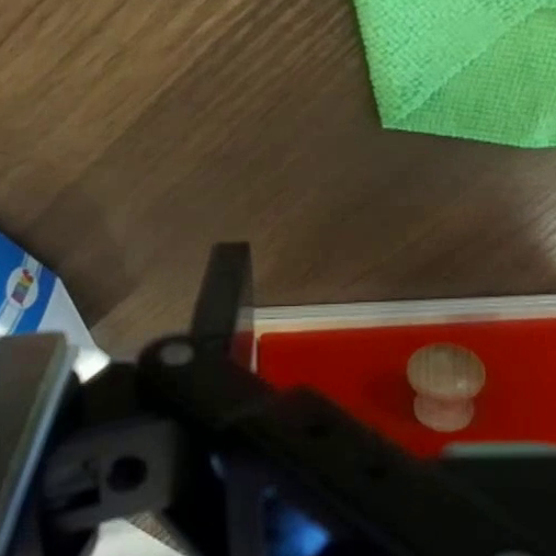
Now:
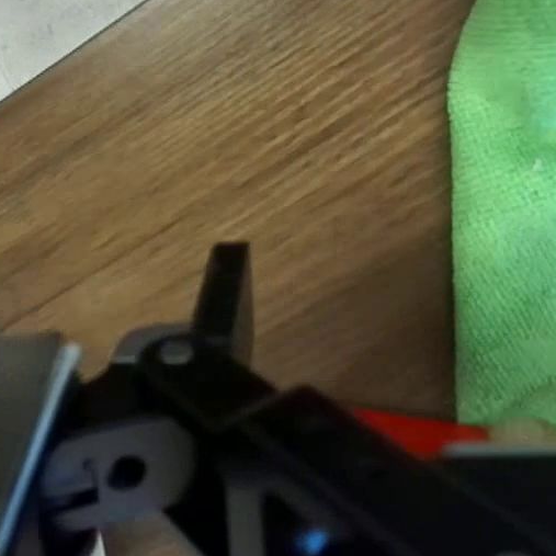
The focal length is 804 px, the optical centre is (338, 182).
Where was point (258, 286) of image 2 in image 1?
[157, 35]
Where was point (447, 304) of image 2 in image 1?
[351, 12]
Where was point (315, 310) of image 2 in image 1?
[221, 47]
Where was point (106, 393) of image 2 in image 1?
on the gripper
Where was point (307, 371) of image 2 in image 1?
[229, 109]
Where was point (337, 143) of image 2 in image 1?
out of view
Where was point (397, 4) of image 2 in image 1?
out of view
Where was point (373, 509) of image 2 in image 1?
on the gripper
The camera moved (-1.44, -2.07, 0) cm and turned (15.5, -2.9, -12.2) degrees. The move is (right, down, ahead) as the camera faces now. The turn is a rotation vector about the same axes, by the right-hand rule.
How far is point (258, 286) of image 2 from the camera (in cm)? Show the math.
Match in image 1: (157, 35)
Lens distortion: small
With the camera's turn undone = (157, 35) rotated by (-15.5, 2.9, 12.2) degrees = (213, 223)
Shift in y = 223 − 286 = -63 px
Pixels from centre = 223 − 182 = 41 px
Depth = (focal length × move down − pixels from centre × move ahead) ÷ shift = (804 × (-2.07) − 41 × 0) ÷ (-63) = (-1664.28 − 0) ÷ (-63) = -1664.28 ÷ (-63) = 26.4 cm
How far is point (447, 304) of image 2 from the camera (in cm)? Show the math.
Match in image 1: (351, 12)
Lens distortion: small
With the camera's turn undone = (351, 12) rotated by (-15.5, 2.9, 12.2) degrees = (403, 241)
Shift in y = 241 − 304 = -63 px
Pixels from centre = 241 − 182 = 59 px
Depth = (focal length × move down − pixels from centre × move ahead) ÷ shift = (804 × (-2.07) − 59 × 0) ÷ (-63) = (-1664.28 − 0) ÷ (-63) = -1664.28 ÷ (-63) = 26.4 cm
